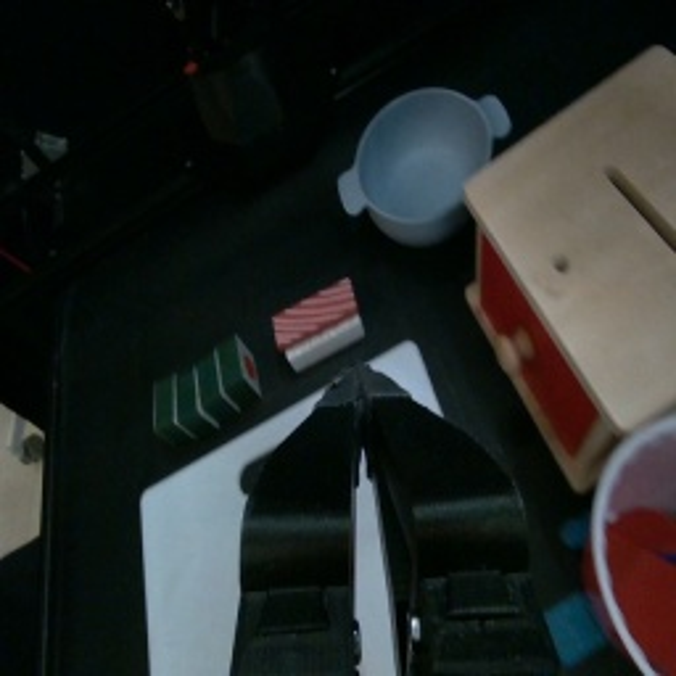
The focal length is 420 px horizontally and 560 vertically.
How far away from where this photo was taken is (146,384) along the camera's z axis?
42.3cm

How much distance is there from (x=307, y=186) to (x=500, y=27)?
26.1 centimetres

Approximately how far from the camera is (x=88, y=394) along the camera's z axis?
43.9 centimetres

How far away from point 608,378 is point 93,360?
47.7 cm

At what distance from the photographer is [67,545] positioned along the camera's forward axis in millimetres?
379

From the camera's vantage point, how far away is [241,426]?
0.377 m

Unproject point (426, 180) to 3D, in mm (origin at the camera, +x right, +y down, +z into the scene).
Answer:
(84, -113, 401)

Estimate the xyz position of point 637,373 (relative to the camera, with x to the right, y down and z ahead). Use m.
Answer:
(0.154, 0.015, 0.213)

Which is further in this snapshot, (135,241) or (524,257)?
(135,241)

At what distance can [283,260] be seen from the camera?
432 mm

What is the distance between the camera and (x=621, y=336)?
22.1 centimetres

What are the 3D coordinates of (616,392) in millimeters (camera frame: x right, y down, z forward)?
(143, 22, 212)

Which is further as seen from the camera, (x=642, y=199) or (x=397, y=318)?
(x=397, y=318)

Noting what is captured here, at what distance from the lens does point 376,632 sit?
28.9cm

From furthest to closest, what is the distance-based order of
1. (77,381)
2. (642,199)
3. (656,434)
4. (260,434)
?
1. (77,381)
2. (260,434)
3. (642,199)
4. (656,434)

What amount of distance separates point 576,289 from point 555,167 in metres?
0.068

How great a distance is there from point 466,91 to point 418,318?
215 millimetres

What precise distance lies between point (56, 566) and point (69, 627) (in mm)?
48

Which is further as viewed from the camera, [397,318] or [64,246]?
[64,246]

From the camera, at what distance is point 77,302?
19.56 inches

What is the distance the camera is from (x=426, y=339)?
357mm

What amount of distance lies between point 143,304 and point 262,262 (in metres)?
0.145

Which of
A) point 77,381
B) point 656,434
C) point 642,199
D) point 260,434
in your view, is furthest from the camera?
point 77,381
